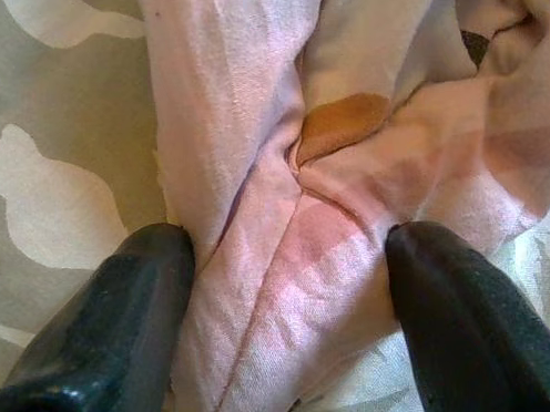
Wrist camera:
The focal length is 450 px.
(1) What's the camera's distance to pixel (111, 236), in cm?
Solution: The camera is 10.0cm from pixel (111, 236).
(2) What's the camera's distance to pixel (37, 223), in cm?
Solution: The camera is 10.1cm from pixel (37, 223).
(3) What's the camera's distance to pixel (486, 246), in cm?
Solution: The camera is 10.7cm from pixel (486, 246).
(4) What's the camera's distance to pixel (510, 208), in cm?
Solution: The camera is 10.6cm from pixel (510, 208).
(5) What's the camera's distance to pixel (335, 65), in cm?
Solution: The camera is 10.1cm from pixel (335, 65).
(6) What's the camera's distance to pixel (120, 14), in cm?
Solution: The camera is 11.5cm from pixel (120, 14).
